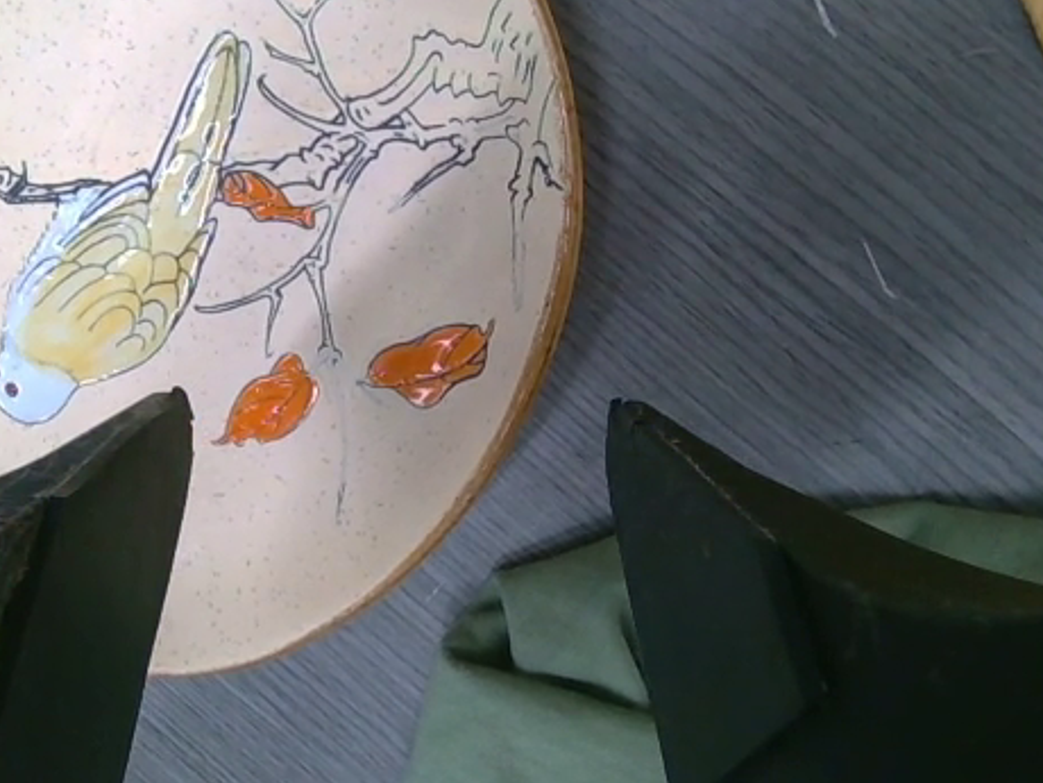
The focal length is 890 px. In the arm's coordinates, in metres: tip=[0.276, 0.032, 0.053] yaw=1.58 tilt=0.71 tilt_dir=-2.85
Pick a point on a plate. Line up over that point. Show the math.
Plate: at (112, 87)
Spot straight below the gripper: (424, 383)
Offset right in the picture ≈ -0.068 m
Offset up in the picture ≈ 0.057 m
Picture right, in the arm's axes = (cos(yaw), sin(yaw)) = (cos(1.58), sin(1.58)) = (-0.009, 1.000)
Picture up, in the arm's axes = (-sin(yaw), cos(yaw)) = (-1.000, -0.009)
Move = offset right × picture right + offset up × picture up = -0.068 × (-0.009, 1.000) + 0.057 × (-1.000, -0.009) = (-0.056, -0.069) m
New position = tip + move = (0.276, 0.032) + (-0.056, -0.069) = (0.220, -0.037) m
Length of the move = √((-0.056)² + (-0.069)²) = 0.089 m
Lined up to begin with (within 0.02 m)? 0.089 ≥ 0.02, so no
